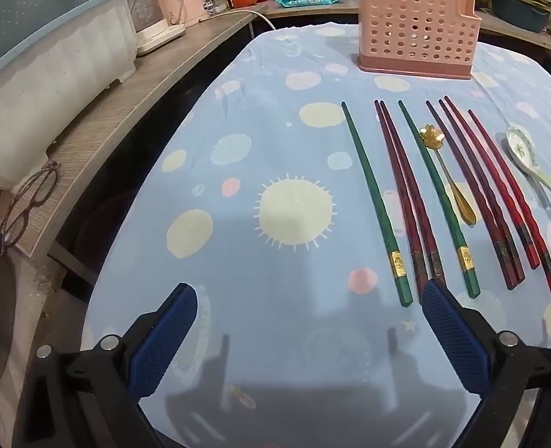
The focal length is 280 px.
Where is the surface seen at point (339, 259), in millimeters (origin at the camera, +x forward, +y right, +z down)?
(192, 45, 26)

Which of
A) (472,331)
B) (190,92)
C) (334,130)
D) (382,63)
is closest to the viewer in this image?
(472,331)

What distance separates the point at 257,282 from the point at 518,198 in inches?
9.51

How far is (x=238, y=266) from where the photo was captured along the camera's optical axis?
0.204m

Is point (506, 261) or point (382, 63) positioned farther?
point (382, 63)

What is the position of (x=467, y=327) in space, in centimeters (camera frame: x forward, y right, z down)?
(7.0, 6.1, 3.5)

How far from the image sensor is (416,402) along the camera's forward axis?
125mm

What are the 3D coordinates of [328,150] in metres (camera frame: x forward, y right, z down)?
(0.256, 0.050, -0.071)

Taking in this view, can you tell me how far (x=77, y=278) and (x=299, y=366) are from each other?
325mm

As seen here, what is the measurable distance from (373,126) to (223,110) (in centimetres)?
19.0

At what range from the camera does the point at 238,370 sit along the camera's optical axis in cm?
16.1

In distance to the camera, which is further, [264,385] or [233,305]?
[233,305]

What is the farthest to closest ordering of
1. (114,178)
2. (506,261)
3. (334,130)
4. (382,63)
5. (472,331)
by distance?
(114,178) → (382,63) → (334,130) → (506,261) → (472,331)

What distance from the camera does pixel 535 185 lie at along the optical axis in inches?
7.16

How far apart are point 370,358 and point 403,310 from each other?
39mm

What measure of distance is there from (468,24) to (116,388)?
475 millimetres

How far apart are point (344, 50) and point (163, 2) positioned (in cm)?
54.0

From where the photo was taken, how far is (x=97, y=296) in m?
0.219

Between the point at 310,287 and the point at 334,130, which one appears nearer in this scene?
the point at 310,287

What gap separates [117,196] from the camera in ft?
1.815

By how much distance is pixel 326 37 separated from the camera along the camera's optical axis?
1.433 ft

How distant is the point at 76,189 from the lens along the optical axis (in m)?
0.246

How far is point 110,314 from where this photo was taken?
8.03 inches
